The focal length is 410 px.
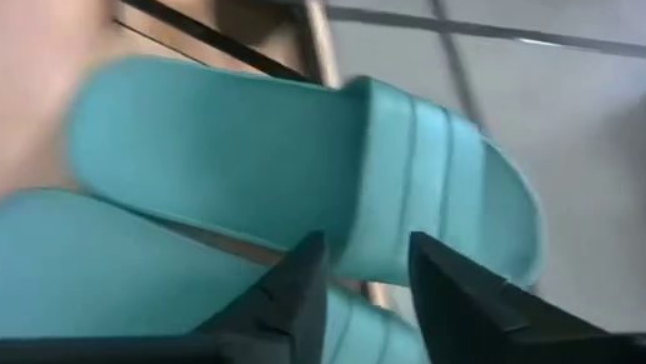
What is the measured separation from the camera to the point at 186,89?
21.1 centimetres

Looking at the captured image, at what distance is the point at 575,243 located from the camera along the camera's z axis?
1.666 m

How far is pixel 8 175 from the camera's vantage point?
0.339 metres

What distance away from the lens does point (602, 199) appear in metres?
1.811

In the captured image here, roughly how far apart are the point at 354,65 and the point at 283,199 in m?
1.463

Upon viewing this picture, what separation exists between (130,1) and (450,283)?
44.6cm

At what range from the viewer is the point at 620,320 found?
1610mm

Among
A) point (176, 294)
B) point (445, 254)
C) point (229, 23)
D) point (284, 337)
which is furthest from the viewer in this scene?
point (229, 23)

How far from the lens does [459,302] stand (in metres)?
0.071

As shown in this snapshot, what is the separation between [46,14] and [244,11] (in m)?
0.187

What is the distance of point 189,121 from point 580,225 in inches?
75.59

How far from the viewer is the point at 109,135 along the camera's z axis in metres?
0.198

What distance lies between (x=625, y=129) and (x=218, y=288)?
2.475m

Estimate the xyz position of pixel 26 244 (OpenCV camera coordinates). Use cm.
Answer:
(-12.3, 2.6, 17.3)

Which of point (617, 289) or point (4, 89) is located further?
point (617, 289)

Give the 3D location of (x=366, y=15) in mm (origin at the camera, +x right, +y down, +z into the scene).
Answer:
(185, -704, 1708)

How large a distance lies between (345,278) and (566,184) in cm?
190.3

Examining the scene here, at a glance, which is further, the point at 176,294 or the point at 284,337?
the point at 176,294

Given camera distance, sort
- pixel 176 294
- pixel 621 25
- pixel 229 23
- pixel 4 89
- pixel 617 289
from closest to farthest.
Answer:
pixel 176 294 → pixel 4 89 → pixel 229 23 → pixel 617 289 → pixel 621 25

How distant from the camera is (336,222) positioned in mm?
204

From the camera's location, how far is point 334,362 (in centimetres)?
17.1

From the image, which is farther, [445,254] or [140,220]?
[140,220]

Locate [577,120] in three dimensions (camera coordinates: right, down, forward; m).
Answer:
(1.248, -0.300, 1.933)
